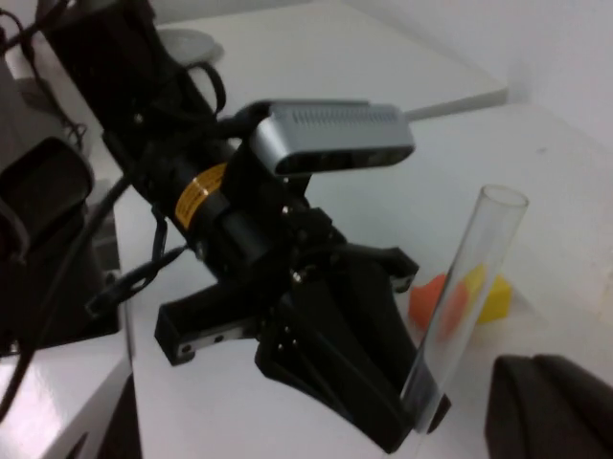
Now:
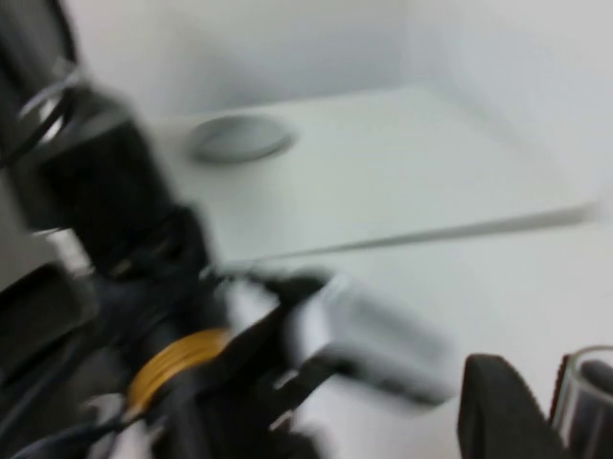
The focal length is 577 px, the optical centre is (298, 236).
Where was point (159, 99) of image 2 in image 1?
hidden
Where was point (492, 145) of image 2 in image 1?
[420, 42]
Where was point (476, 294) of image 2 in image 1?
[423, 164]
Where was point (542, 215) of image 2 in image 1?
[470, 98]
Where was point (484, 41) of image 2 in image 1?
out of view
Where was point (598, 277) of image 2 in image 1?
[522, 143]
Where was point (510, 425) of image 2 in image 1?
on the gripper
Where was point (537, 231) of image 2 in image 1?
[468, 111]
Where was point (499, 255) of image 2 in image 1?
[438, 133]
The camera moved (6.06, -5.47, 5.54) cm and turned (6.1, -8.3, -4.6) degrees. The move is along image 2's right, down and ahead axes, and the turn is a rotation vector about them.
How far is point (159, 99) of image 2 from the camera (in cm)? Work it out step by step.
Same point in image 1: hidden, so can't triangulate
Estimated depth ≈ 124.5 cm
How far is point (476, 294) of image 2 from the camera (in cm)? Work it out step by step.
Same point in image 1: (423, 164)
Lens distortion: small
Corrected for the turn = (423, 164) rotated by (-6.1, 8.3, 4.6) degrees = (516, 238)
Shift in y = 238 - 294 = -56 px
Pixels from centre = 238 - 236 = 2 px
Depth = (focal length × move down - pixels from centre × move ahead) / shift = (577 × (-5.47) - 2 × 5.54) / (-56) = (-3156.19 - 11.08) / (-56) = -3167.27 / (-56) = 56.6 cm
